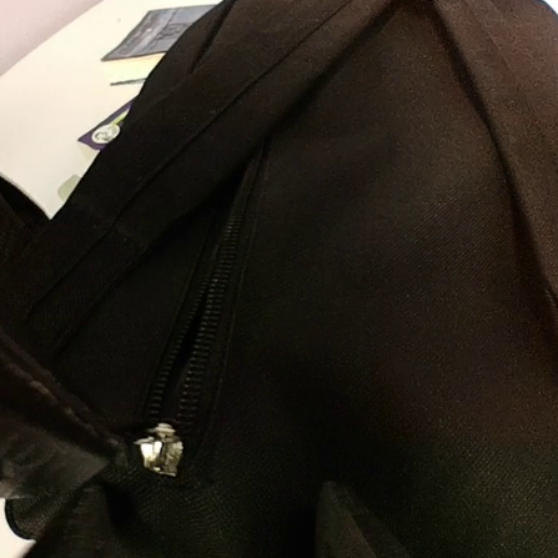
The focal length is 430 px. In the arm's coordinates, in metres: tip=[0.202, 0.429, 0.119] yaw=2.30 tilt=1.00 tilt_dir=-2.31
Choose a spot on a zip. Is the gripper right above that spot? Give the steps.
Zip: at (175, 397)
Where the gripper would land: (236, 501)
Gap right in the picture ≈ -0.015 m
Gap up in the picture ≈ 0.028 m
Picture right, in the arm's axes = (cos(yaw), sin(yaw)) = (cos(2.30), sin(2.30)) = (-0.666, 0.746)
Picture up, in the arm's axes = (-sin(yaw), cos(yaw)) = (-0.746, -0.666)
Move = gap right × picture right + gap up × picture up = -0.015 × (-0.666, 0.746) + 0.028 × (-0.746, -0.666) = (-0.011, -0.030) m
New position = tip + move = (0.202, 0.429) + (-0.011, -0.030) = (0.191, 0.399) m
Distance to move = √((-0.011)² + (-0.030)²) = 0.032 m
Lined up (within 0.02 m)? 0.032 ≥ 0.02, so no
